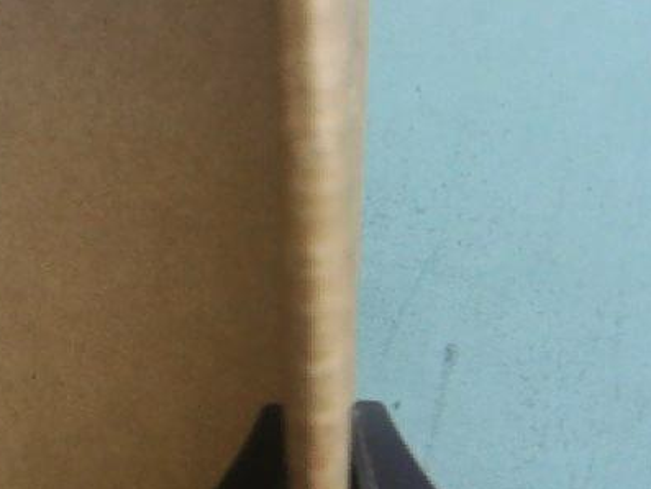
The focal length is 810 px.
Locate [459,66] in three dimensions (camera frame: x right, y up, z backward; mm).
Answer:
(74, 99, -451)

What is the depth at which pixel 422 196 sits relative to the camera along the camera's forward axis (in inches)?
16.96

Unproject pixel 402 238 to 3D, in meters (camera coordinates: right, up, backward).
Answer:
(0.040, 0.003, -0.424)

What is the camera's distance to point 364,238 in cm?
42.2

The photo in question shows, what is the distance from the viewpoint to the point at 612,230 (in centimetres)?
43.5

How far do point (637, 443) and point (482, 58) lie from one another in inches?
8.60

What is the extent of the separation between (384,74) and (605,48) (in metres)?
0.128

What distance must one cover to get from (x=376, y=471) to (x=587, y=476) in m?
0.338

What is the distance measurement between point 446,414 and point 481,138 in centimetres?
14.9

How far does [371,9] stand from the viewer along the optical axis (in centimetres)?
45.5

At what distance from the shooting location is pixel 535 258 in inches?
16.83

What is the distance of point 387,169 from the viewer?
43.3 centimetres

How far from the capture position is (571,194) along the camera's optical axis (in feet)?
1.438

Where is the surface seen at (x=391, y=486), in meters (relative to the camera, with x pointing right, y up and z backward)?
(0.008, -0.028, -0.094)

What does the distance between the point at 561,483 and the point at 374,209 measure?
0.165 meters

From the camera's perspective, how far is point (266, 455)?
0.331ft

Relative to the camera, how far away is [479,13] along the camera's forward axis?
460 millimetres
